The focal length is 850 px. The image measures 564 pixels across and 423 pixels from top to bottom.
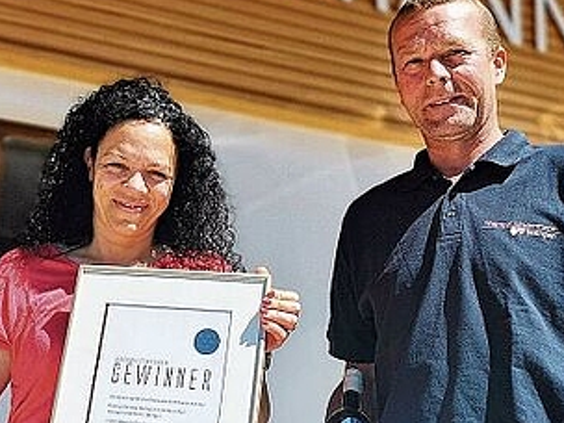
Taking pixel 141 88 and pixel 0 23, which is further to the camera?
pixel 0 23

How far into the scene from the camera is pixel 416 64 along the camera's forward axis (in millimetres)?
1623

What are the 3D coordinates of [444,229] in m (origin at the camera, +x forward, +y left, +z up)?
(1.60, -0.30, -0.03)

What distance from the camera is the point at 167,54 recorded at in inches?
133

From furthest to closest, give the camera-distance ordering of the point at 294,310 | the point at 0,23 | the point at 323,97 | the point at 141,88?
the point at 323,97 > the point at 0,23 > the point at 141,88 > the point at 294,310

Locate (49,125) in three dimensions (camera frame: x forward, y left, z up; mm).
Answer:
(3270, 911, 337)

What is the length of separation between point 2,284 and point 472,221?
0.91m

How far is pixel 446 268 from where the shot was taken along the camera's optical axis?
5.14ft

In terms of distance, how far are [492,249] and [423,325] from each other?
0.60 ft

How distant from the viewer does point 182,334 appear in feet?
5.16

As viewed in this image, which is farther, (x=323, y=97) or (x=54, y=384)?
(x=323, y=97)

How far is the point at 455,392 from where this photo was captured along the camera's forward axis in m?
1.47

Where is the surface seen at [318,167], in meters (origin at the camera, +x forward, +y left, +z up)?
(3.69, -0.15, 0.19)

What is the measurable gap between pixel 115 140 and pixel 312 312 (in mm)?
1943

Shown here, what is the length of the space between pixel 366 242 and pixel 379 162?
2097 mm

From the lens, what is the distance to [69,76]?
320cm

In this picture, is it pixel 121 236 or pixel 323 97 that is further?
pixel 323 97

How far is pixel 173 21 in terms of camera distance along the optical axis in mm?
3423

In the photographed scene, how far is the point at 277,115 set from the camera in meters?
3.58

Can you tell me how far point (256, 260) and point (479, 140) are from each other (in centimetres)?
191

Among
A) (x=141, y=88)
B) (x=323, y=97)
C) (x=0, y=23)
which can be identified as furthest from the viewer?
(x=323, y=97)

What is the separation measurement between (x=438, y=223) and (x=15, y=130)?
214 cm

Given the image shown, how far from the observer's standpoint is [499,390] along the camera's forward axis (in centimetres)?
146
